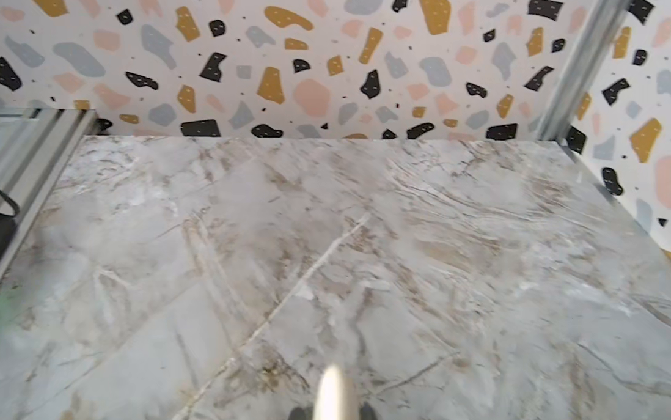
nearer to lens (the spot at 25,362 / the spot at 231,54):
The spot at 25,362.
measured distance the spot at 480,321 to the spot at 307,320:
166 mm.
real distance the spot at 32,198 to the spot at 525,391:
527 mm.
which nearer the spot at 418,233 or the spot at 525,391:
The spot at 525,391.
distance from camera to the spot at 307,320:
380 mm.
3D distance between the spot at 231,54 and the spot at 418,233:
339 mm.
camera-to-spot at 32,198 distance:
450 mm.
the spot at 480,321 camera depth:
400 mm.
